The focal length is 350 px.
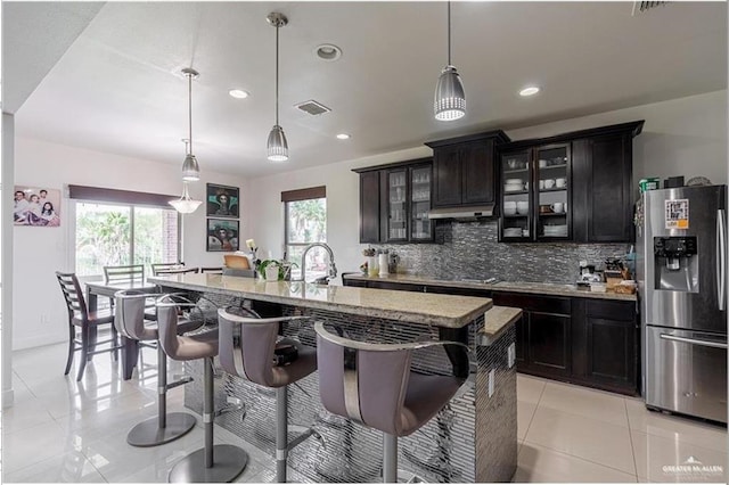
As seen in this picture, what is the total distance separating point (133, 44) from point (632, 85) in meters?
3.82

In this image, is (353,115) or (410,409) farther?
(353,115)

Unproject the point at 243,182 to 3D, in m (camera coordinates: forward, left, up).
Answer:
(6.93, 2.40, 1.18)

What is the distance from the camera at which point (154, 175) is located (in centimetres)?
563

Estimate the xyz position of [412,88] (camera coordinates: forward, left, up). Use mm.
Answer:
(2963, -410, 1306)

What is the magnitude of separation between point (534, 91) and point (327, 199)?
352 centimetres

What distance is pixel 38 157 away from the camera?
452 cm

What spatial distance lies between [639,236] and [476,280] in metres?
1.65

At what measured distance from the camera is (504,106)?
132 inches

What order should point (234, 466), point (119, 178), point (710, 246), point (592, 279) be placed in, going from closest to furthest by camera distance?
point (234, 466) → point (710, 246) → point (592, 279) → point (119, 178)

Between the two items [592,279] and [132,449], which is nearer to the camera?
[132,449]

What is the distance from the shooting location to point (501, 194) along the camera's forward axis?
387 cm

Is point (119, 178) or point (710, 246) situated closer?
point (710, 246)

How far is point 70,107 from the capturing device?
3.38 meters

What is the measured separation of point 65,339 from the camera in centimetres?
476

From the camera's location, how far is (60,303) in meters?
4.74

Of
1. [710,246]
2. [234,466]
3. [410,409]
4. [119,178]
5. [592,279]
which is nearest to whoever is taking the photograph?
[410,409]

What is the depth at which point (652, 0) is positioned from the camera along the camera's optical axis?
1630 mm

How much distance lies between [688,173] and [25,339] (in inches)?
298

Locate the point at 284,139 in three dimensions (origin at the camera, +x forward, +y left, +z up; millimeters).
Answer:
(2434, 558, 717)

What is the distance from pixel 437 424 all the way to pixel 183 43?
2723 millimetres

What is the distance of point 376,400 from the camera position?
1.18m

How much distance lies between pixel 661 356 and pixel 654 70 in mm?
2210
